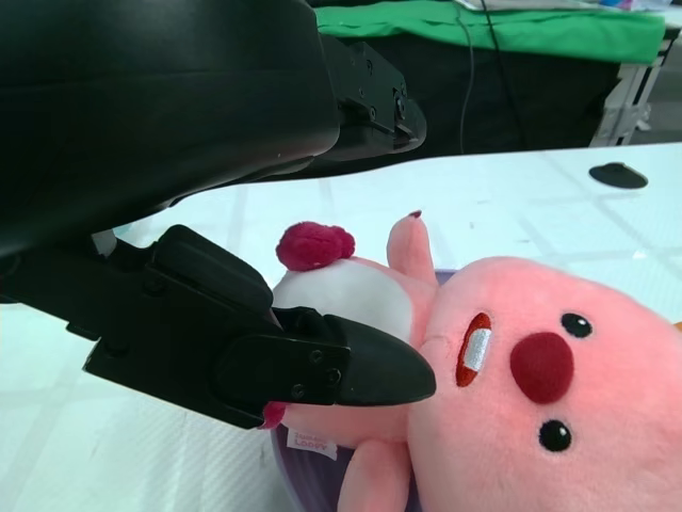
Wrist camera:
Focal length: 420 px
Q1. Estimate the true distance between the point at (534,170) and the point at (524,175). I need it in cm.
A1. Approximately 2.3cm.

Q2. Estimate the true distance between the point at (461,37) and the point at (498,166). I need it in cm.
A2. Approximately 32.2cm.

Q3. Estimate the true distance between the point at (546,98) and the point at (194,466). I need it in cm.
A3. Approximately 81.6cm.

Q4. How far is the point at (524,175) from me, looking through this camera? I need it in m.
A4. Around 0.483m.

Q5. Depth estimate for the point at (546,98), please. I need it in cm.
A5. Around 77.2cm.

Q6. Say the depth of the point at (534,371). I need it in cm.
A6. Approximately 14.7cm.

